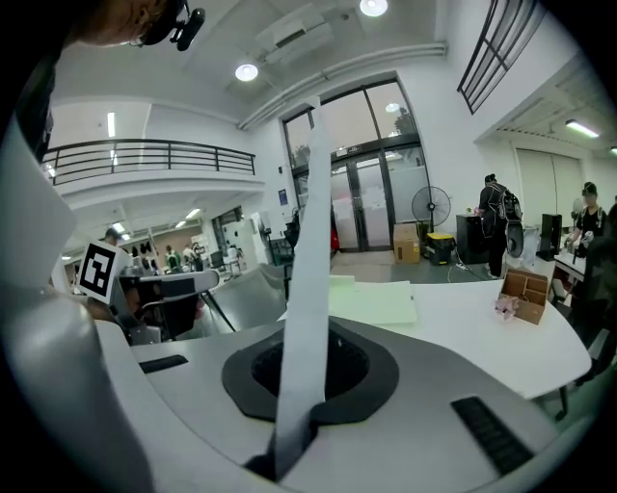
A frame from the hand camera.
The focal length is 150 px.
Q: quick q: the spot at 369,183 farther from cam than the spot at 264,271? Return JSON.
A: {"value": true}
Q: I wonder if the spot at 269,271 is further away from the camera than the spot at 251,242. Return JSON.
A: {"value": false}
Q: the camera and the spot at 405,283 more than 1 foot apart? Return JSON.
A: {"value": true}
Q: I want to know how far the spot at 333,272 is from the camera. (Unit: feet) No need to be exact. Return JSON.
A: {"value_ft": 9}
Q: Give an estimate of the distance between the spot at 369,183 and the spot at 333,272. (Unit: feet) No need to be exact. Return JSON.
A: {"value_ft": 8}
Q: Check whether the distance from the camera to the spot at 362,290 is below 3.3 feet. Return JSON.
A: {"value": true}
